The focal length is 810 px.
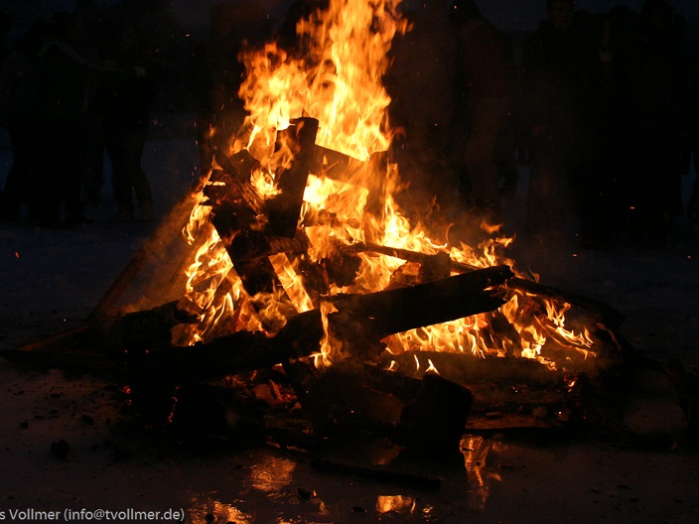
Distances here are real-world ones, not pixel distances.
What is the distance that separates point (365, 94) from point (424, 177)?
352cm

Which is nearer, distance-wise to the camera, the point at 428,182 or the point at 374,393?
the point at 374,393

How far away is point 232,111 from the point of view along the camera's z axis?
8981 millimetres

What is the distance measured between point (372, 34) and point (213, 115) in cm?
377

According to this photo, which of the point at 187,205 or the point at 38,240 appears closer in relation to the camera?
the point at 187,205

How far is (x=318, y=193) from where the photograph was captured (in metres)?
5.33

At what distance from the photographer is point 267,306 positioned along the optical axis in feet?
13.9

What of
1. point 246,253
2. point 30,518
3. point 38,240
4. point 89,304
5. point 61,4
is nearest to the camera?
point 30,518

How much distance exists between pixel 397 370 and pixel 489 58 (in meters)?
5.34

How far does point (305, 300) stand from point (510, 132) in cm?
725

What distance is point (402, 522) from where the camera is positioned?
3010 millimetres

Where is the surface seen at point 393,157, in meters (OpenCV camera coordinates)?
(0.48, -1.15, 8.84)

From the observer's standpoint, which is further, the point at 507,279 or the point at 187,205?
the point at 187,205

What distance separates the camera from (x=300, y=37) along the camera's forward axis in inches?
240

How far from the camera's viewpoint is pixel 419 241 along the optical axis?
213 inches

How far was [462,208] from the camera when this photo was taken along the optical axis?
1080 centimetres

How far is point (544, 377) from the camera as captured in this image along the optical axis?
436cm

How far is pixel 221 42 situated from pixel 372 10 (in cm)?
364

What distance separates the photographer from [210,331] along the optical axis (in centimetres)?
461

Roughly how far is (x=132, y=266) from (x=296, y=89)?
5.30 feet

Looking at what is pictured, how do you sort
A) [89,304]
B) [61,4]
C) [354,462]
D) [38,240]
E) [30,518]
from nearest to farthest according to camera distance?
[30,518] < [354,462] < [89,304] < [38,240] < [61,4]

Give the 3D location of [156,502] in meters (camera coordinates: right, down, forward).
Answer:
(-0.75, 0.94, 3.14)

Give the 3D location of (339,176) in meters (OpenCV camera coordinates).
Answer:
(-0.07, -0.56, 5.22)
